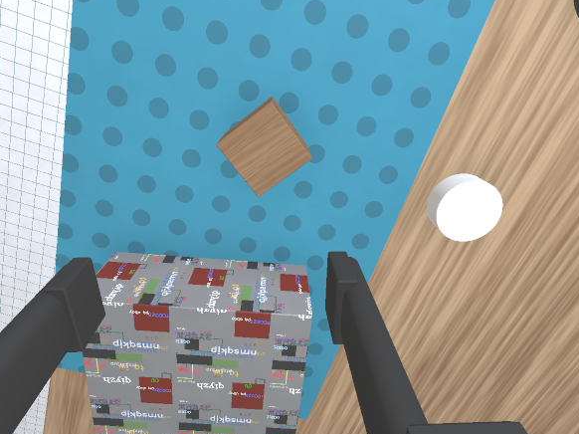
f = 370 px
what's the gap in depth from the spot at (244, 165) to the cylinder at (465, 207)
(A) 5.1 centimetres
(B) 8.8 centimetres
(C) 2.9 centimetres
A
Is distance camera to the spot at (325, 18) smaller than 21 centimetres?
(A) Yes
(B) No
B
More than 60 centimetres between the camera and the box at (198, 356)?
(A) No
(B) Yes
A
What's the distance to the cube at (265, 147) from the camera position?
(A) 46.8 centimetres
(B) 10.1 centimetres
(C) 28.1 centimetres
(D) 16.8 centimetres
C
